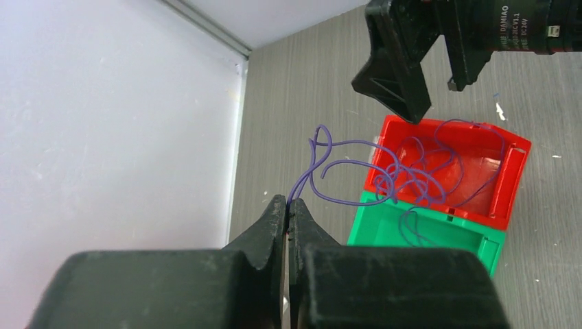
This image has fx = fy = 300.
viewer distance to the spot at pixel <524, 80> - 41.7cm
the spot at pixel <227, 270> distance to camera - 3.4cm
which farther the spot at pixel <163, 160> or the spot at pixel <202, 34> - The spot at pixel <202, 34>
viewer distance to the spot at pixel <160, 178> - 62.3cm
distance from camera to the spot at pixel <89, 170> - 51.9cm
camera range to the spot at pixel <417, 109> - 21.8cm
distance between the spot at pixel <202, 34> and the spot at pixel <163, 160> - 34.0cm
